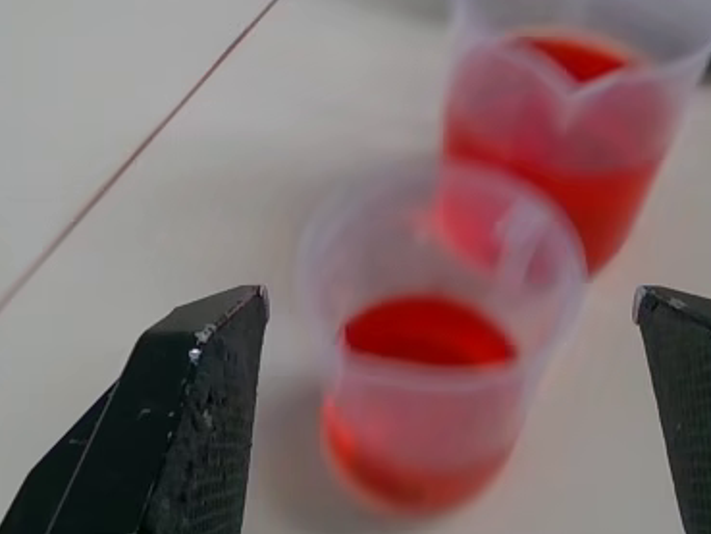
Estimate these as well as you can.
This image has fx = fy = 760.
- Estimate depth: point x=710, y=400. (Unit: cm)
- The camera is 8 cm from point x=710, y=400.
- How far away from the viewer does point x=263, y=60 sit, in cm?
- 39 cm from the camera.
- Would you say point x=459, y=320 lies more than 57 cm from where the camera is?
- No
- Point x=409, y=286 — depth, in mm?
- It's roughly 244 mm from the lens.
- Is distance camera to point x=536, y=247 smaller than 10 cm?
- No
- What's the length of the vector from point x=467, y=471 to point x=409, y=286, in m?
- It's about 0.06 m.
